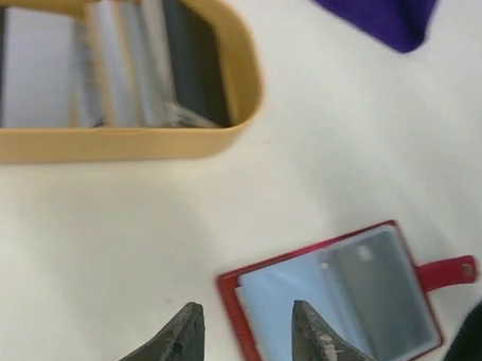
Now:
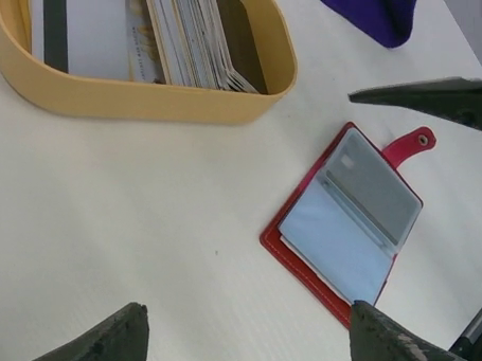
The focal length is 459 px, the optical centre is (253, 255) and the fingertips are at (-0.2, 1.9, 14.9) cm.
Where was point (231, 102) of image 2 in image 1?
[185, 138]
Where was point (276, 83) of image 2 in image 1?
[244, 108]
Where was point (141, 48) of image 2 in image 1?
[89, 82]
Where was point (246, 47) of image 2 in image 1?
[206, 72]
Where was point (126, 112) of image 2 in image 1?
[65, 156]
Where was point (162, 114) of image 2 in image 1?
[111, 155]
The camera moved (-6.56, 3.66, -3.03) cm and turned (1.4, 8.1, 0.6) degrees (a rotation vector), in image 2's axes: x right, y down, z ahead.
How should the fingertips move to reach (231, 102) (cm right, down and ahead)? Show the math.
Match in image 1: (185, 138)
Lens distortion: small
Without the rotation = (185, 138) rotated by (-1.4, -8.1, -0.6) degrees = (116, 147)
Shift in x = 116 - 231 = -115 px
Pixels from centre = 116 - 253 = -137 px
Depth = (focal length × move right - pixels from centre × move ahead) / shift = (459 × (-6.56) - (-137) × (-3.03)) / (-115) = (-3011.04 - 415.11) / (-115) = -3426.15 / (-115) = 29.8 cm
Right of the camera = (x - centre x) × depth / focal length = (231 - 253) × 29.8 / 459 = -1.4 cm
Down from the camera = (y - centre y) × depth / focal length = (102 - 255) × 29.8 / 459 = -9.9 cm
Offset = (right, down, depth) - fingertips = (-1.4, -9.9, 29.8) - (-0.2, 1.9, 14.9) = (-1.2, -11.8, 14.9) cm
Would the fingertips close on that exact spot? no
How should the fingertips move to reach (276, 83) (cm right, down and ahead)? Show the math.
Match in image 1: (244, 108)
Lens distortion: small
Without the rotation = (244, 108) rotated by (-1.4, -8.1, -0.6) degrees = (177, 119)
Shift in x = 177 - 276 = -99 px
Pixels from centre = 177 - 253 = -76 px
Depth = (focal length × move right - pixels from centre × move ahead) / shift = (459 × (-6.56) - (-76) × (-3.03)) / (-99) = (-3011.04 - 230.28) / (-99) = -3241.32 / (-99) = 32.7 cm
Right of the camera = (x - centre x) × depth / focal length = (276 - 253) × 32.7 / 459 = 1.6 cm
Down from the camera = (y - centre y) × depth / focal length = (83 - 255) × 32.7 / 459 = -12.3 cm
Offset = (right, down, depth) - fingertips = (1.6, -12.3, 32.7) - (-0.2, 1.9, 14.9) = (1.8, -14.2, 17.8) cm
Would the fingertips close on that exact spot? no
